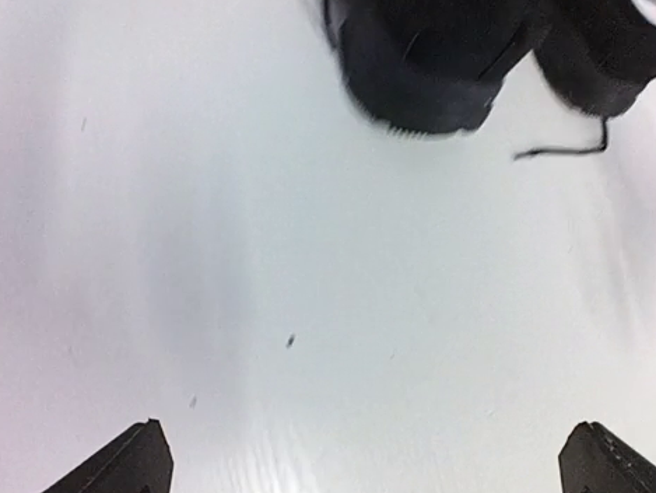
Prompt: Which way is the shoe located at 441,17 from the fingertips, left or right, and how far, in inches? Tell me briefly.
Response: Just about 1.4 in to the right.

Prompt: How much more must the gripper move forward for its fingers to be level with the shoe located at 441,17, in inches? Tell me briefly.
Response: 7.5 in from the fingertips.

